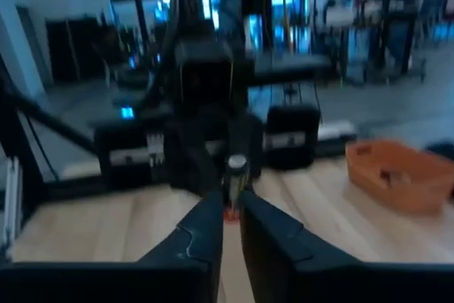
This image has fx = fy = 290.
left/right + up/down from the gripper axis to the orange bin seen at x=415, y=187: Right 29.3 centimetres, then down 13.1 centimetres.
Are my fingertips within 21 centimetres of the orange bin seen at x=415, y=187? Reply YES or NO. NO.
